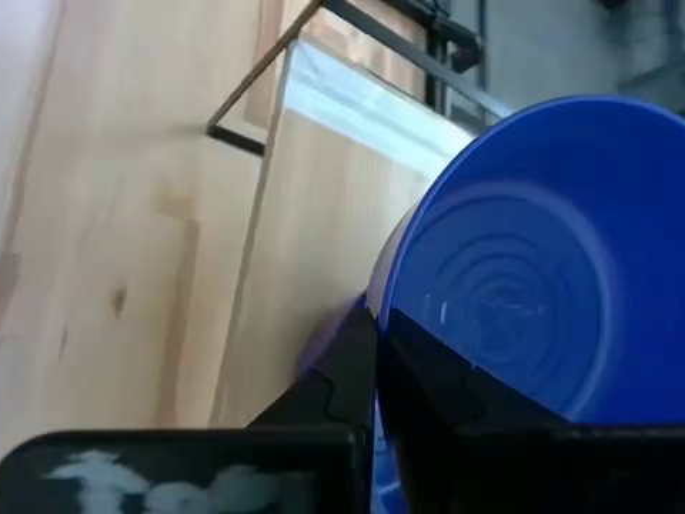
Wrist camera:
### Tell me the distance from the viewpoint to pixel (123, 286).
Approximately 32.3 cm.

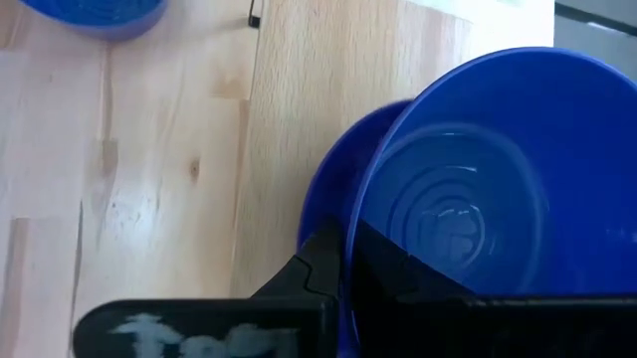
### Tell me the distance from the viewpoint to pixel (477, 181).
Approximately 14.7 cm.

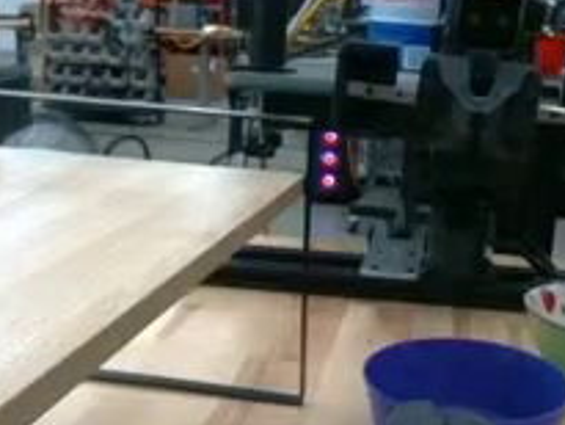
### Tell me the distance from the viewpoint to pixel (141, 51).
Approximately 370.7 cm.

